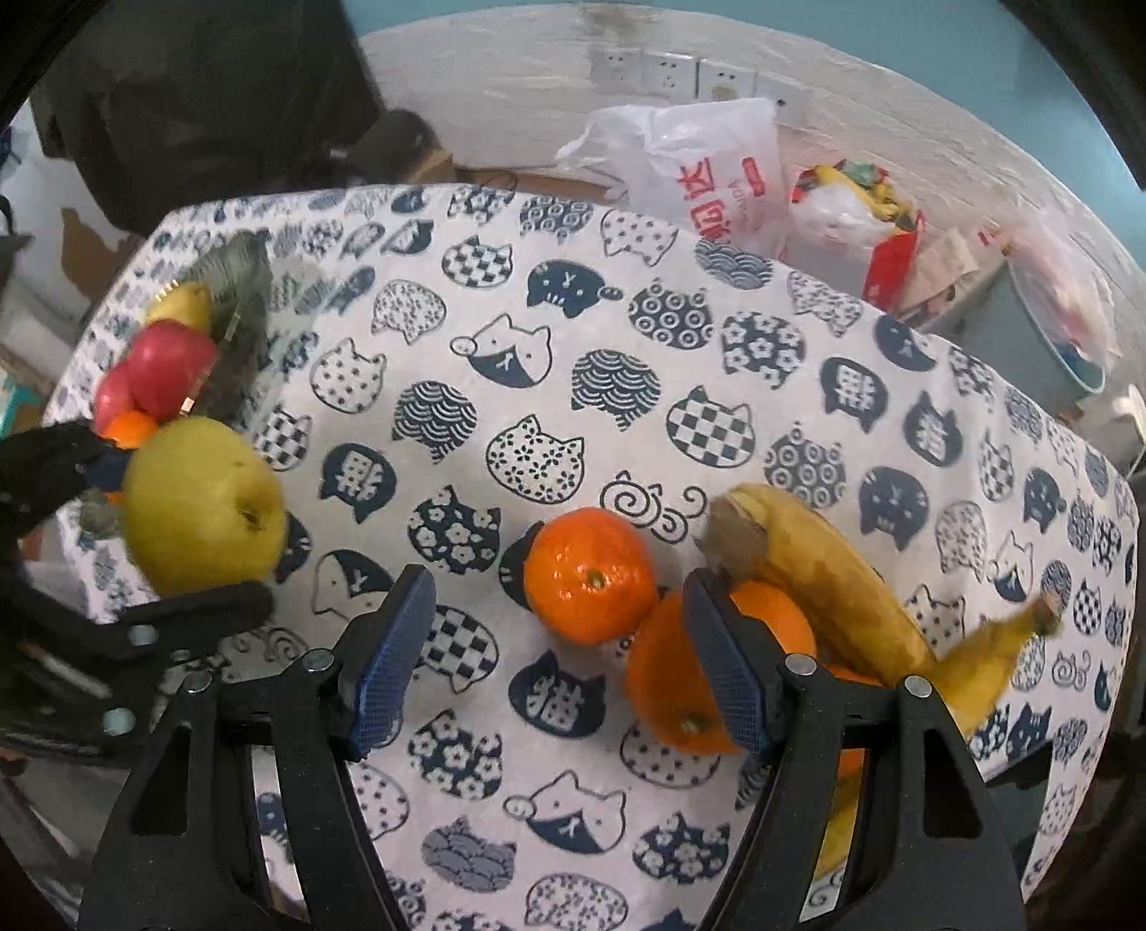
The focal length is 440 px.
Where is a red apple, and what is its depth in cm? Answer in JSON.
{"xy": [185, 354], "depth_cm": 20.1}
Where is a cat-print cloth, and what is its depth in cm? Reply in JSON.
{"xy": [479, 363], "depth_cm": 20.4}
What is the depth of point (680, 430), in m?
0.187
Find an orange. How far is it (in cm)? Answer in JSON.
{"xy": [591, 586], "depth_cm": 13.2}
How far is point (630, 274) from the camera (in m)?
0.206
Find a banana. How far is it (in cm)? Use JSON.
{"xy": [761, 531], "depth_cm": 11.4}
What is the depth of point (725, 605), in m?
0.094
